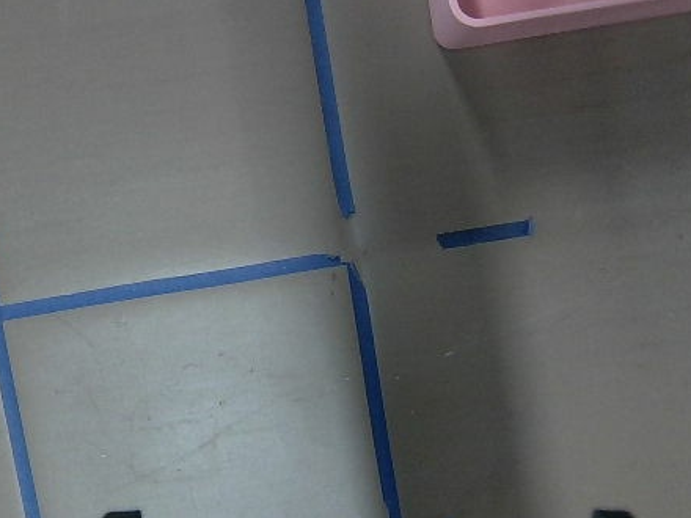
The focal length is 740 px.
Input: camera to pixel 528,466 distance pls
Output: 50.3 centimetres
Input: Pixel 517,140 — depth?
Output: 47.5 centimetres
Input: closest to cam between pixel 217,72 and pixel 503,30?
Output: pixel 503,30
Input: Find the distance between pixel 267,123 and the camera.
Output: 47.0 centimetres
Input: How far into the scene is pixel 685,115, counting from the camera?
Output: 47.4 centimetres
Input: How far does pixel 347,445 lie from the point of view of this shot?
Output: 49.7 centimetres
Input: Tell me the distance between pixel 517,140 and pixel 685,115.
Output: 10.8 centimetres
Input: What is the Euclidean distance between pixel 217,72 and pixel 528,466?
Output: 33.3 centimetres
